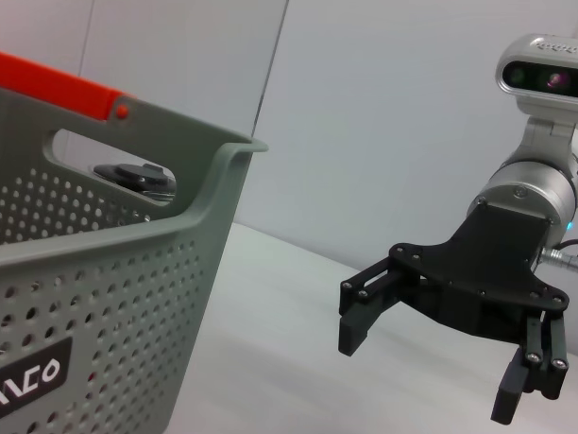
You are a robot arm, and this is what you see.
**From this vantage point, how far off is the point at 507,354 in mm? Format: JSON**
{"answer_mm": 679}

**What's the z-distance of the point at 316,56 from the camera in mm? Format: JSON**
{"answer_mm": 837}

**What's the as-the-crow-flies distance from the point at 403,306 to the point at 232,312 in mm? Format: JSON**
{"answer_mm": 264}

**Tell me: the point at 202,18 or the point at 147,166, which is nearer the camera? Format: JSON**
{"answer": "point at 147,166"}

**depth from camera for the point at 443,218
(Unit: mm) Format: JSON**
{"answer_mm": 825}

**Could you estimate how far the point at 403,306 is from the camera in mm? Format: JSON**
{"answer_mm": 733}

